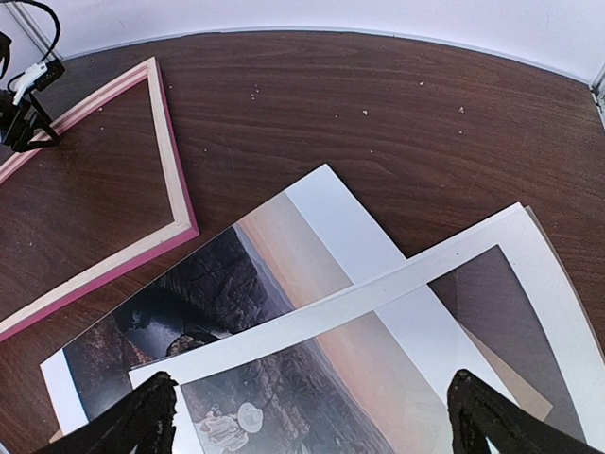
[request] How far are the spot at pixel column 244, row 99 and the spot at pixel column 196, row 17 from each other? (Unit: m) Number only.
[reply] 0.258
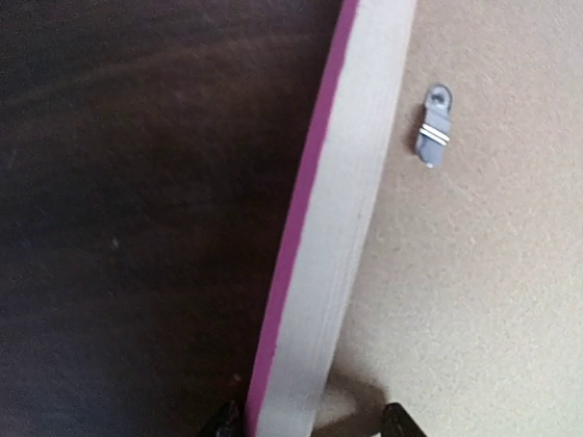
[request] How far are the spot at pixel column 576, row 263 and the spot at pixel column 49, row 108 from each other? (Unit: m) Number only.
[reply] 0.178
